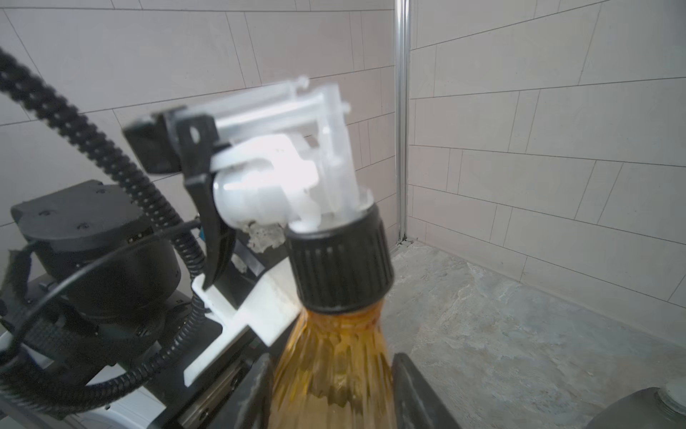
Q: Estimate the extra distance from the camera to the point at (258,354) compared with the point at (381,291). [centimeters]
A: About 6.9 cm.
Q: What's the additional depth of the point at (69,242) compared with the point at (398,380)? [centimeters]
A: About 3.6 cm.
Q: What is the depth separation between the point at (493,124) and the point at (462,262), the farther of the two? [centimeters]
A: About 17.7 cm.
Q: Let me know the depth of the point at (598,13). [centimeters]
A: About 41.1 cm.
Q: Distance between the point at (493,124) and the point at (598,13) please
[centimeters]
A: About 21.5 cm.
